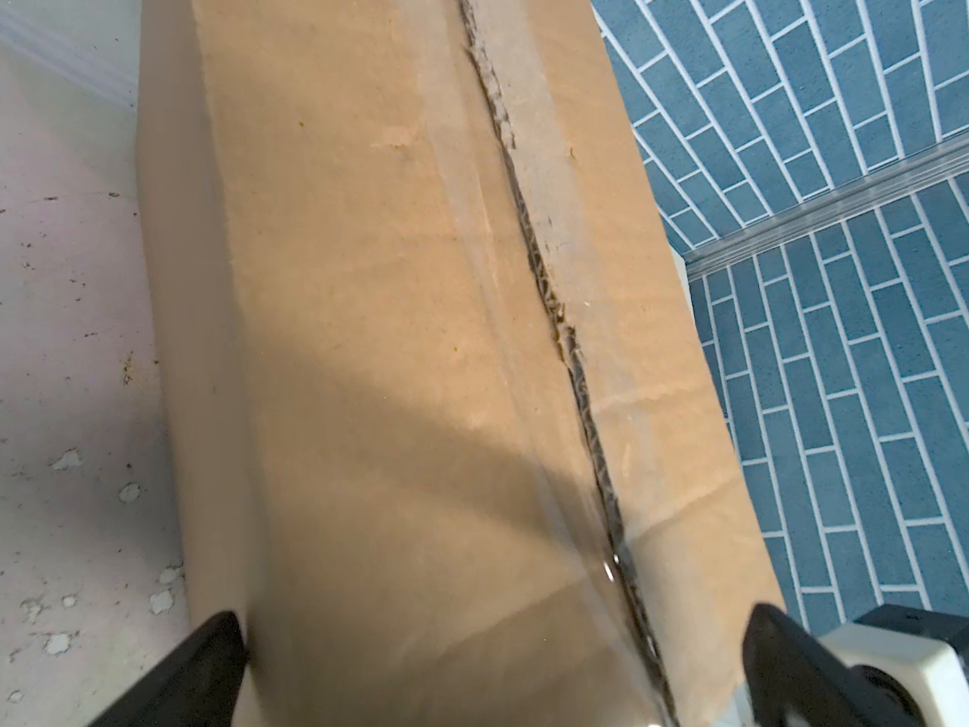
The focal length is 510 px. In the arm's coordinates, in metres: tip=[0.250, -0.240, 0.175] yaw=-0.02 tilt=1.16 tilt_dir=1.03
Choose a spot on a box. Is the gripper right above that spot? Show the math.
Box: at (472, 534)
Where the gripper would land: (485, 631)
Offset right in the picture ≈ -0.010 m
Offset up in the picture ≈ 0.015 m
Picture right, in the arm's axes = (cos(yaw), sin(yaw)) = (cos(-0.02), sin(-0.02)) = (1.000, -0.020)
Picture up, in the arm's axes = (-sin(yaw), cos(yaw)) = (0.020, 1.000)
Move = offset right * picture right + offset up * picture up = -0.010 * (1.000, -0.020) + 0.015 * (0.020, 1.000) = (-0.010, 0.015) m
Goal = tip + move = (0.250, -0.240) + (-0.010, 0.015) = (0.240, -0.225) m
Distance to move = sqrt((-0.010)^2 + 0.015^2) = 0.018 m
Lined up (within 0.02 m)? 0.018 < 0.02, so yes
